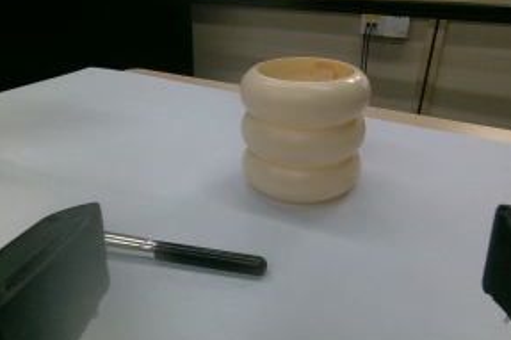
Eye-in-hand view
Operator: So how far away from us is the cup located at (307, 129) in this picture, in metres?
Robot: 0.280 metres.
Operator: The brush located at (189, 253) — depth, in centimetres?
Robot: 25.1 centimetres.
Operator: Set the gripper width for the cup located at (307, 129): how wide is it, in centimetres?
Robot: 9.5 centimetres.
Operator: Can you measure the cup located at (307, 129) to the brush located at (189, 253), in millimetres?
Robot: 121 millimetres.
